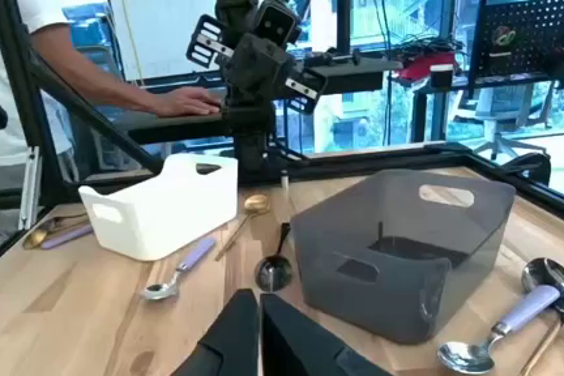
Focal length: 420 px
Compute the lateral displacement of the silver spoon seen at [545, 273] from the center of the fingertips. Give it in centimeters.
=> 27.1 centimeters to the right
Compute the lateral displacement of the lilac-handled spoon seen at [158, 291] from the center of the fingertips. Give it in centimeters.
=> 8.1 centimeters to the left
Compute the lateral displacement of the lilac handle seen at [538, 299] from the center of the fingertips. Give it in centimeters.
=> 25.0 centimeters to the right
How far must the end effector move forward until its tips are level with the lilac-handled spoon seen at [158, 291] in centimeters?
=> 29.6 centimeters
how far in front of the tool tip is the silver spoon seen at [545, 273], along the approach
Give it in centimeters.
=> 24.0 centimeters
